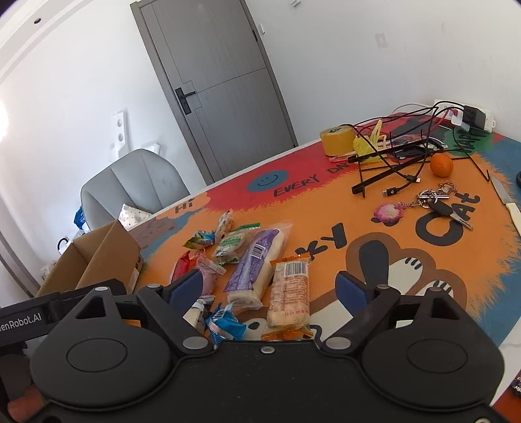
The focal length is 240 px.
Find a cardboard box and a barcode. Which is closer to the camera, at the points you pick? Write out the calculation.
Cardboard box: at (105, 253), depth ≈ 30.8 cm
Barcode: at (297, 267), depth ≈ 25.2 cm
Depths: 25.2 < 30.8
Answer: barcode
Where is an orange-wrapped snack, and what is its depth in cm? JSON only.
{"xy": [288, 312], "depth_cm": 21.0}
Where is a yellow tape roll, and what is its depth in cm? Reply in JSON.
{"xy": [337, 140], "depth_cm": 48.9}
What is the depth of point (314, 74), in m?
1.183
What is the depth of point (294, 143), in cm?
207.1
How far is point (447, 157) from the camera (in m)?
0.302
